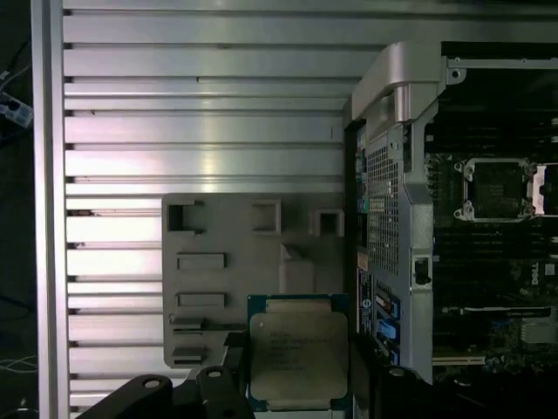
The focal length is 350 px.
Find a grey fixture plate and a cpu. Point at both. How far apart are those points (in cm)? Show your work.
Grey fixture plate: pixel (217, 262), depth ≈ 39.8 cm
Cpu: pixel (298, 353), depth ≈ 14.5 cm
Difference in the image plane ≈ 7.9 cm
Depth difference = 39.8 - 14.5 = 25.3 cm
Straight-line distance = √(difference in the image plane² + depth difference²) = √(7.9² + 25.3²) = 26.5 cm
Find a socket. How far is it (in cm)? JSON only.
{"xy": [497, 188], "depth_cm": 40.3}
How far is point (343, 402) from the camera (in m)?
0.146
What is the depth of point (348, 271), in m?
0.410
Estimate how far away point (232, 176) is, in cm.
41.6
